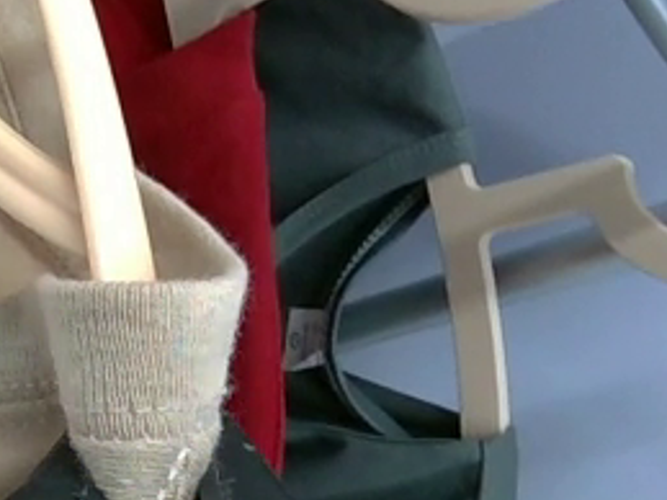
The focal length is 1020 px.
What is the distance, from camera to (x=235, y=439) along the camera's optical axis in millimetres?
126

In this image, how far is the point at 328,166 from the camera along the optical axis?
15.33 inches

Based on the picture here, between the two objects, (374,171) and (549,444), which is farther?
(549,444)

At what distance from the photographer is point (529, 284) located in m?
0.392

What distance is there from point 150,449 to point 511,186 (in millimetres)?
270

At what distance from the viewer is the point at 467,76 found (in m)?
0.584

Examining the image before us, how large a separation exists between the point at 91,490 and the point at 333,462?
273mm

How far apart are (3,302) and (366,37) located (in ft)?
0.868

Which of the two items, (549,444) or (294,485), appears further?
(549,444)

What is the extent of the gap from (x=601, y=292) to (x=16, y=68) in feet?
1.249

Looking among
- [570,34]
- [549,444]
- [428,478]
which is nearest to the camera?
[428,478]

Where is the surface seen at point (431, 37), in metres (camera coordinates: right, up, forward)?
(0.034, 0.076, 0.381)

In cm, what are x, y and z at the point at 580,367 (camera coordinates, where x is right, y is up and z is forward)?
(11.1, -5.4, 48.8)

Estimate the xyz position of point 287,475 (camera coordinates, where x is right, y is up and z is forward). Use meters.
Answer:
(-0.017, -0.084, 0.378)

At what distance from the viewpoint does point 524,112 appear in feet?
1.823

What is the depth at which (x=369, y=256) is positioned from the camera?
0.389 m

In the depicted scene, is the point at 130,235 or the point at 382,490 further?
the point at 382,490

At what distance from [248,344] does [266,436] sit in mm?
23

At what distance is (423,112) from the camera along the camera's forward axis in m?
0.376

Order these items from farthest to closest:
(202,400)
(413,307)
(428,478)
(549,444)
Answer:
(549,444) > (413,307) > (428,478) > (202,400)

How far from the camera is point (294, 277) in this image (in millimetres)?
401

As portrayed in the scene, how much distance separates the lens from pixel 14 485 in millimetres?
146

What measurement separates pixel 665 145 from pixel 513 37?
0.113 m
